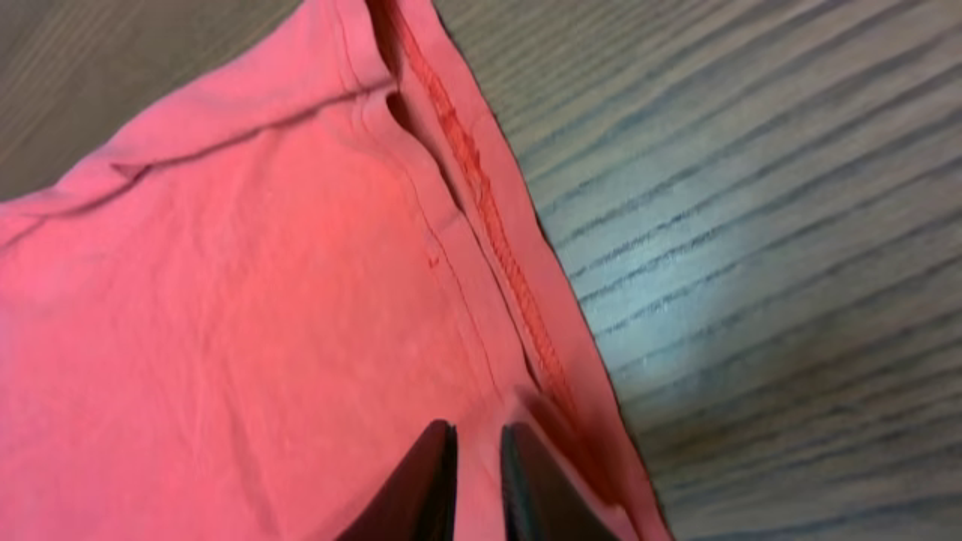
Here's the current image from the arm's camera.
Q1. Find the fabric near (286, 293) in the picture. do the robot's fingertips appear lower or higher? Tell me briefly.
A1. In the picture, the robot's fingertips appear lower than the fabric near (286, 293).

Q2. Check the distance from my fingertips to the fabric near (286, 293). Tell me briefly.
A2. Straight-line range from the fingertips to the fabric: 13.0 cm.

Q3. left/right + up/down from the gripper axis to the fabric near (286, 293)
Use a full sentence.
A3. The sideways and vertical offset from the gripper's axis to the fabric near (286, 293) is 7.8 cm left and 2.0 cm down.

